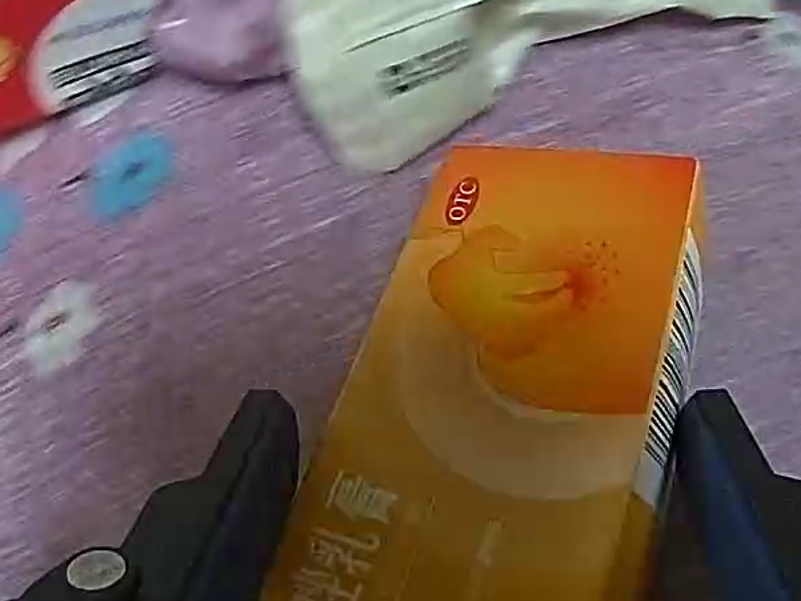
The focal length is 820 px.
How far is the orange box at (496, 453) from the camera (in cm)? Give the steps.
Real size ≈ 4.6 cm
Edge pixels: (335, 401), (662, 507)
Apparent size = √((662 - 335)² + (507 - 401)²) = 344 px
Depth = focal length × real size / apparent size = 820 × 4.6 / 344 = 11.0 cm
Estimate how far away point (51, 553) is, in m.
0.122
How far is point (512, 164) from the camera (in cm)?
13.5
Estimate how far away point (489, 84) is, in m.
0.175
